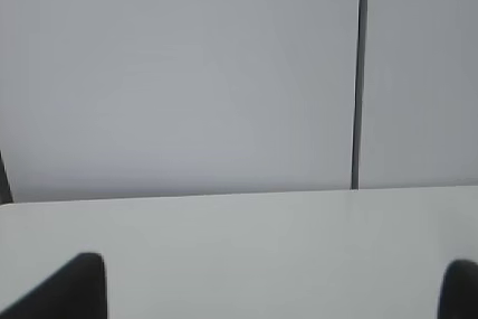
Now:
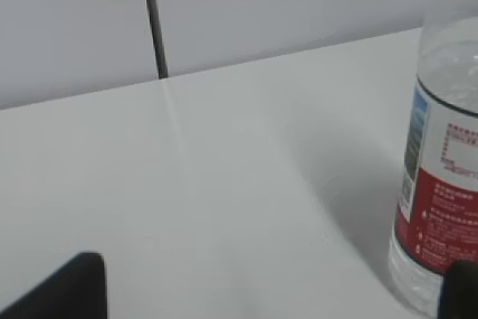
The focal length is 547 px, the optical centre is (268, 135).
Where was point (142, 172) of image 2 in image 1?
[333, 266]
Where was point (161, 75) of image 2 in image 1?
[353, 185]
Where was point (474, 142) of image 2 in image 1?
out of view
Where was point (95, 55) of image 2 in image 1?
[306, 162]
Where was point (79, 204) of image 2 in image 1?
[287, 281]
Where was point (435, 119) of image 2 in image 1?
out of view
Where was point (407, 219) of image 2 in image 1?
out of view
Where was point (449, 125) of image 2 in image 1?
out of view
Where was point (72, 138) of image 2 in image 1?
[283, 226]
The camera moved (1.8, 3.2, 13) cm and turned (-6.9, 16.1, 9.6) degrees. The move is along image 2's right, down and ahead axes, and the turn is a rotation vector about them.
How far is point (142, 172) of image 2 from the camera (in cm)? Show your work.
In image 1: (333, 266)
Lens distortion: small
Without the rotation = (333, 266) rotated by (6.9, -16.1, -9.6) degrees = (194, 198)
Parallax in x = 194 − 142 = 52 px
Pixels from centre = 194 − 268 = -74 px
Depth = (focal length × move right − pixels from centre × move ahead) ÷ parallax = (547 × 1.8 − (-74) × 13) ÷ 52 = (984.6 − (-962)) ÷ 52 = 1946.6 ÷ 52 = 37.4 cm
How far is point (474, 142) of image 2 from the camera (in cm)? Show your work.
In image 1: out of view, so can't triangulate
Depth ≈ 21.1 cm
